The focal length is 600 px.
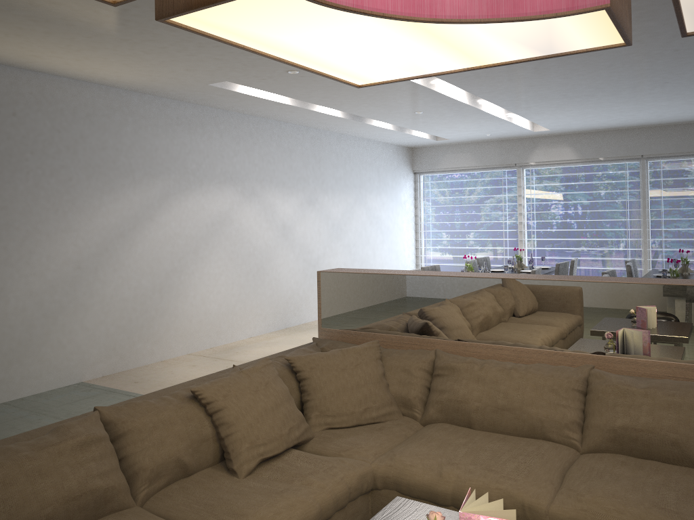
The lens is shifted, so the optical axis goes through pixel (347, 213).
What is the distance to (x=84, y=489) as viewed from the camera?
1.76 m

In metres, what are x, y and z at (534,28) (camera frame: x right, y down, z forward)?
(0.61, -0.60, 1.94)

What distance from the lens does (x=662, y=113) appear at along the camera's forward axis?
7.20 m

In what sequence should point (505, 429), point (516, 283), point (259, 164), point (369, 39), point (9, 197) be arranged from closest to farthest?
point (369, 39) < point (505, 429) < point (516, 283) < point (9, 197) < point (259, 164)

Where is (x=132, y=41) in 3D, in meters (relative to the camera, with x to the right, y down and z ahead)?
(-1.42, -1.13, 3.95)

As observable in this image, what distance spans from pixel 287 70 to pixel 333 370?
2.83 m

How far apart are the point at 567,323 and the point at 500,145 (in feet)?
23.2

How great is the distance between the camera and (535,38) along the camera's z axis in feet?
6.74

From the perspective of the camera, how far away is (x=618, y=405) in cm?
227

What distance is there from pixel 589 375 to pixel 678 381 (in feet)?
1.04

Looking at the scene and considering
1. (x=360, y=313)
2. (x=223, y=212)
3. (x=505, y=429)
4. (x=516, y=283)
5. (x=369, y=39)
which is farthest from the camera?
(x=223, y=212)

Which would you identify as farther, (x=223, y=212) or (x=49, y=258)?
(x=223, y=212)

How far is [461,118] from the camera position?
7310mm

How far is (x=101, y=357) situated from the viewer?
16.7 feet

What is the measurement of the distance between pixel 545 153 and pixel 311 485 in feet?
25.8

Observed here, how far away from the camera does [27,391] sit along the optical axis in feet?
15.0

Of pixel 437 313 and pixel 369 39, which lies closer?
pixel 369 39

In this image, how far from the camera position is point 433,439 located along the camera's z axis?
2420 millimetres

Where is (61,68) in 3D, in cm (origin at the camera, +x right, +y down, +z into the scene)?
(-219, -111, 460)

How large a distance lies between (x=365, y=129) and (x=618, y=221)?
12.9 feet

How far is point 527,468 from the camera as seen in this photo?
2.13m

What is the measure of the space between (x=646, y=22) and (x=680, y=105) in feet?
11.3

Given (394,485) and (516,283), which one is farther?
(516,283)
